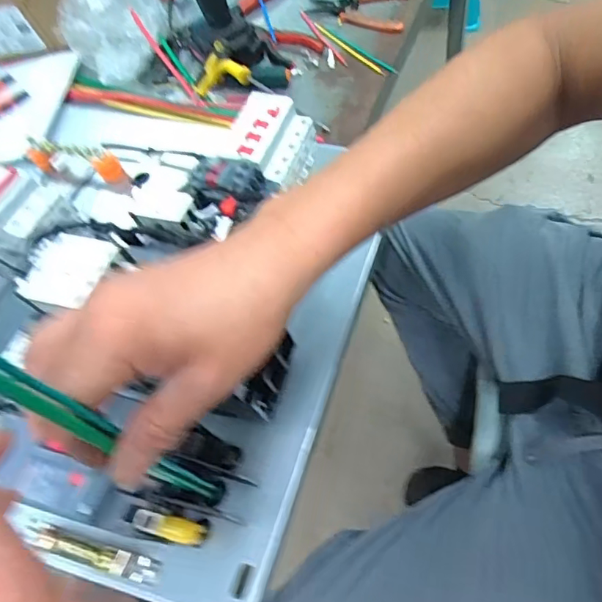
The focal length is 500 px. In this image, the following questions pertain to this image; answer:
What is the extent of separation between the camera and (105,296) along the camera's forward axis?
0.252m

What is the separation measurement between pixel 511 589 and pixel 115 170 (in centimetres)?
55.9

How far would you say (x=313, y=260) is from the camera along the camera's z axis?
26.0cm

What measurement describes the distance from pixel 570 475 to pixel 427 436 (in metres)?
0.646

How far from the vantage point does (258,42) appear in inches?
25.61

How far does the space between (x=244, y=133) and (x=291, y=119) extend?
49 mm

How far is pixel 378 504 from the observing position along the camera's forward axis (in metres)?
1.004

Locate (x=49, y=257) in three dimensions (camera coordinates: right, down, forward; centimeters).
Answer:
(-14.8, -3.0, 33.7)

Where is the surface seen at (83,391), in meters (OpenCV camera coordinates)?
(-0.091, 0.037, 0.246)

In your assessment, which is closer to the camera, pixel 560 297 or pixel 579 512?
pixel 579 512

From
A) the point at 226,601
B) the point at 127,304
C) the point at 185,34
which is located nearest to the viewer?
the point at 127,304

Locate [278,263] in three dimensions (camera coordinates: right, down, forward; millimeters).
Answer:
(-9, -20, 254)

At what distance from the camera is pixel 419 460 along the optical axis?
1.027 meters

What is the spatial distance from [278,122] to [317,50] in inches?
9.21

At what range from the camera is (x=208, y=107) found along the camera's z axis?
61.8cm

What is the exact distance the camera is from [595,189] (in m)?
1.177

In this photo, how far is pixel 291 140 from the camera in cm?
49.2

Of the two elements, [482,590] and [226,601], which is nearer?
[226,601]

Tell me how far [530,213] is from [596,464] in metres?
0.305

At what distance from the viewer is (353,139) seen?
0.569 metres

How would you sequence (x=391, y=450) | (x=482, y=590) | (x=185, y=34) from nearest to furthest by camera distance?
(x=482, y=590) → (x=185, y=34) → (x=391, y=450)

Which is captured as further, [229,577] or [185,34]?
[185,34]

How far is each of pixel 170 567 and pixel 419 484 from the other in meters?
0.629
